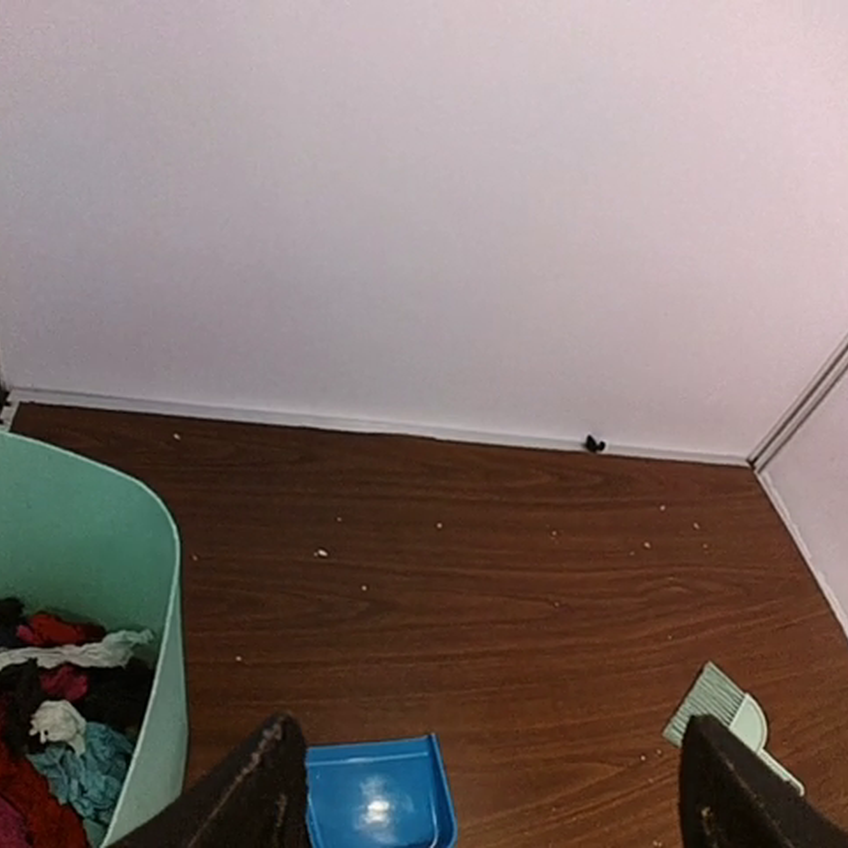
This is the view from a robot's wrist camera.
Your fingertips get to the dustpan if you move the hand 0.09 meters left, 0.35 meters down and 0.20 meters forward.
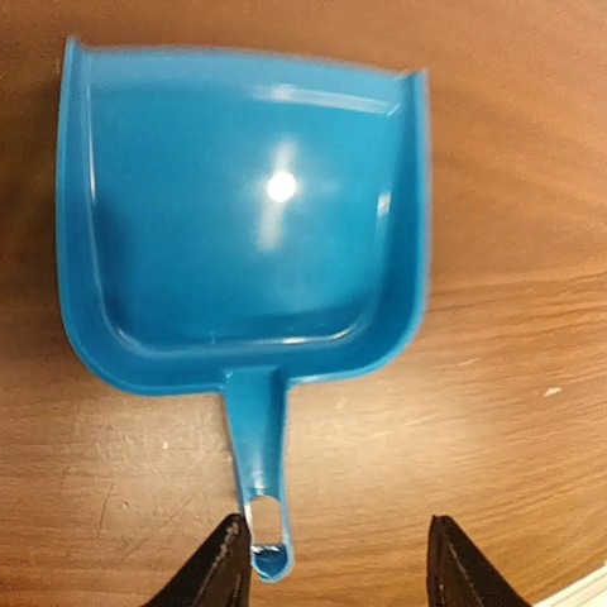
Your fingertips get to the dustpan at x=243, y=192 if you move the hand 0.03 meters left, 0.07 meters up and 0.08 meters forward.
